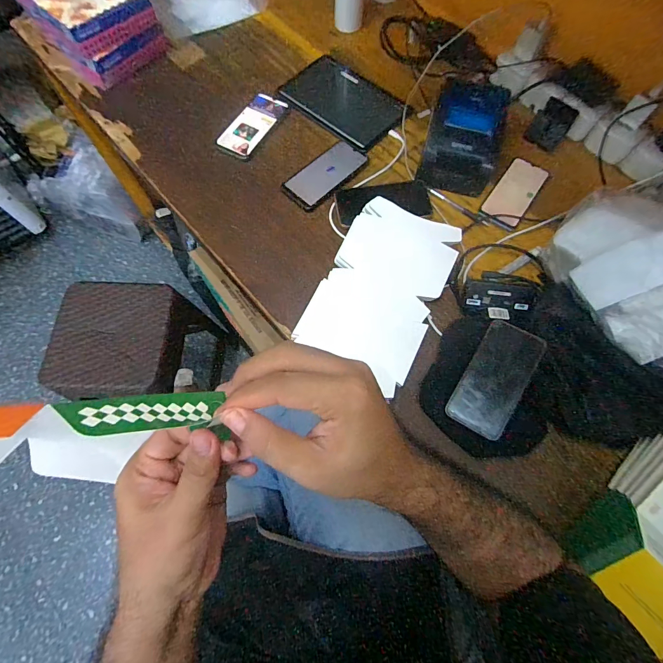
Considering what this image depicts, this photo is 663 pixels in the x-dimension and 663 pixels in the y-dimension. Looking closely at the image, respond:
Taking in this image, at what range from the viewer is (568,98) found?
2.218 ft

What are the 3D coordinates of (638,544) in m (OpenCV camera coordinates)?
(0.310, 0.215, 0.361)

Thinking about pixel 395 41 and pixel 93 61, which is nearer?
pixel 93 61

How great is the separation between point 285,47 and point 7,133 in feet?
4.091

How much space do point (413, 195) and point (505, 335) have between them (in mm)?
319

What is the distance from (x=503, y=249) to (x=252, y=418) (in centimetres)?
55.8

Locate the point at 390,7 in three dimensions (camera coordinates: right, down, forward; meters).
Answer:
(0.141, -0.769, 0.849)

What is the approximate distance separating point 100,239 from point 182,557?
1636mm

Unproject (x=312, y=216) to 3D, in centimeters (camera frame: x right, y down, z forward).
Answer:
(-3.4, -20.6, 64.1)

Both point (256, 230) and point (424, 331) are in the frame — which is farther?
point (256, 230)

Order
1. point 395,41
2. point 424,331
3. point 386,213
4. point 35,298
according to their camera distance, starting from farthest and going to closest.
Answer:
point 35,298 > point 395,41 > point 386,213 > point 424,331

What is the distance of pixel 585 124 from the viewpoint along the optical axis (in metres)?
0.677

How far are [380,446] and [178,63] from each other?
0.907 meters

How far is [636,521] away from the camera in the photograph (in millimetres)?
380

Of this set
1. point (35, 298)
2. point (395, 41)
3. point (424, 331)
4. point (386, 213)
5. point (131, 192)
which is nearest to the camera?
point (424, 331)

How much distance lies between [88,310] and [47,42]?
570 mm

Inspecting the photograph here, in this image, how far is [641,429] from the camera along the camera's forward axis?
1.561 ft

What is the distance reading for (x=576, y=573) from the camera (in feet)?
1.120

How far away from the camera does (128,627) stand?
0.236 m

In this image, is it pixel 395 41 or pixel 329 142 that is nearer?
pixel 329 142

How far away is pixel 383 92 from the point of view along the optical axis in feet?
2.429

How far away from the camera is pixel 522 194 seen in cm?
65.3

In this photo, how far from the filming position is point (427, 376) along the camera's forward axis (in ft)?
1.787
